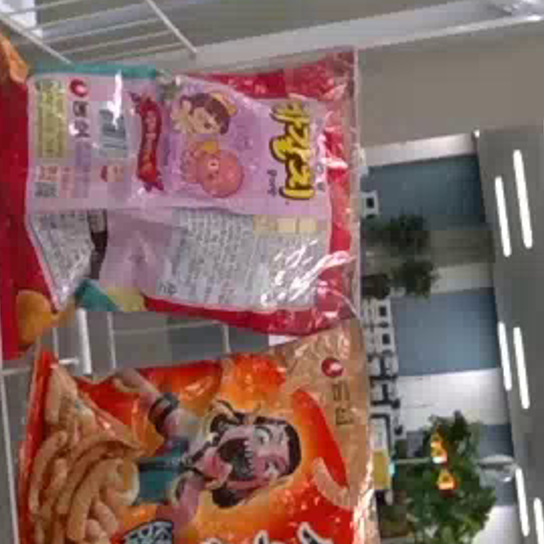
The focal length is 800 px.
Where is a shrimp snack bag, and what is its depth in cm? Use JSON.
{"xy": [193, 486], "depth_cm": 42.3}
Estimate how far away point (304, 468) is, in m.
0.445
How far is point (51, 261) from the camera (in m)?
0.416
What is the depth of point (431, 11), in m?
0.478
